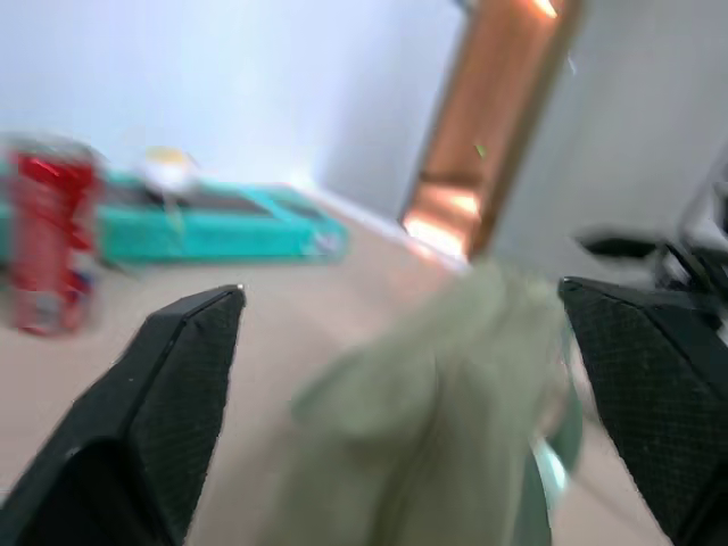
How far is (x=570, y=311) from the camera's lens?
0.10 meters

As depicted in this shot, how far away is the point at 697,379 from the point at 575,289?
0.04m

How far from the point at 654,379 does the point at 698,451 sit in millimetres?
12

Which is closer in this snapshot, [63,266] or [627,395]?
[627,395]

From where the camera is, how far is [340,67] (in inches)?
35.37

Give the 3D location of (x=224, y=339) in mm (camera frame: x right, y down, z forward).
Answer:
(-29, 14, 92)

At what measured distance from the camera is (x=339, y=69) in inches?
35.38

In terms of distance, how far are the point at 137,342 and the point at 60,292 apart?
0.31 m

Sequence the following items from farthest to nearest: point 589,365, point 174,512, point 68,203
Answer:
point 68,203, point 589,365, point 174,512

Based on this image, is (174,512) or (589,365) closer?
(174,512)

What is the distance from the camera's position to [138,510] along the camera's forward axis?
62 millimetres

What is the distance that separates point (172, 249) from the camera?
467 mm

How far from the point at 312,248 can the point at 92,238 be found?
28.8 centimetres

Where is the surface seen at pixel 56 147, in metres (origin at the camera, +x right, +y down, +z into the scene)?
(-0.213, -0.084, 0.307)

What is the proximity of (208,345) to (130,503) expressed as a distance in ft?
0.09

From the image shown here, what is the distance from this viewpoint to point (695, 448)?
6.2cm

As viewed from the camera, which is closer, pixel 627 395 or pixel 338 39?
pixel 627 395

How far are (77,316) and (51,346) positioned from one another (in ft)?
0.09

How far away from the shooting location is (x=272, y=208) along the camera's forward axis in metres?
0.60

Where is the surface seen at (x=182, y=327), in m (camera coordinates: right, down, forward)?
(-0.030, 0.009, 0.073)

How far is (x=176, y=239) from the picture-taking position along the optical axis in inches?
18.34

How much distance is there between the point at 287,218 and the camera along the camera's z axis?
0.57 m

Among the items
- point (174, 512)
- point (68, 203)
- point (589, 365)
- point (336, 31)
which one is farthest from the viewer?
point (336, 31)
